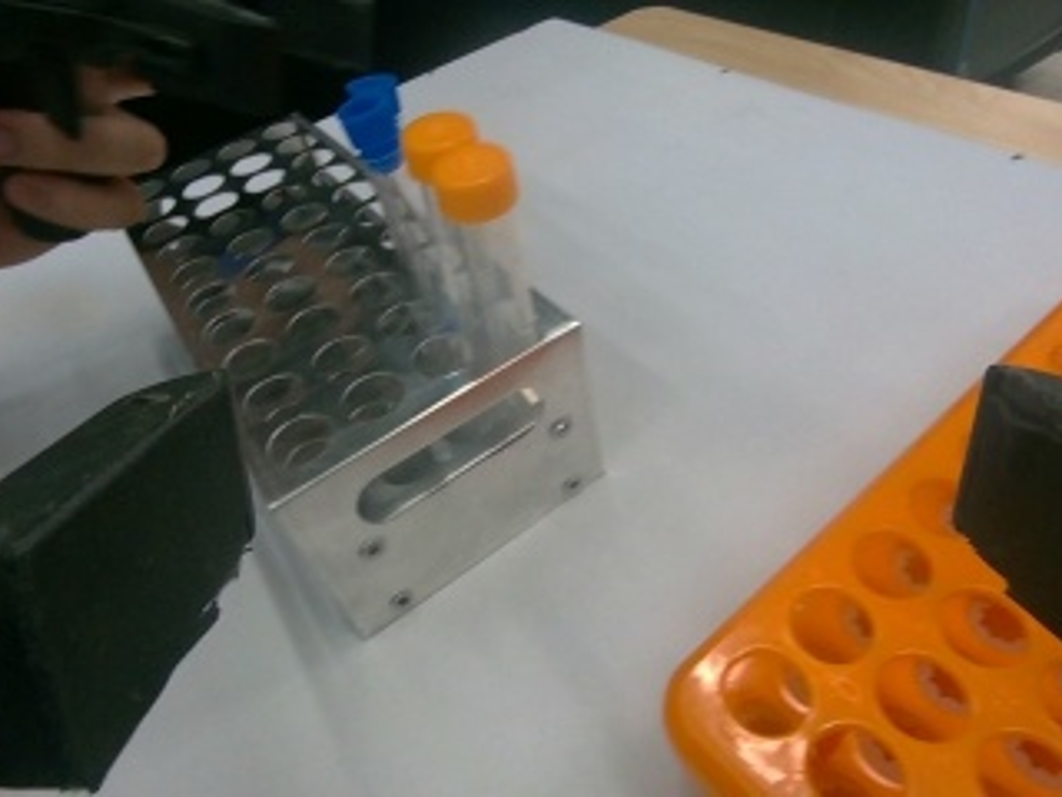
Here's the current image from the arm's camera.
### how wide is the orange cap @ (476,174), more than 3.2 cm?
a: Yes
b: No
b

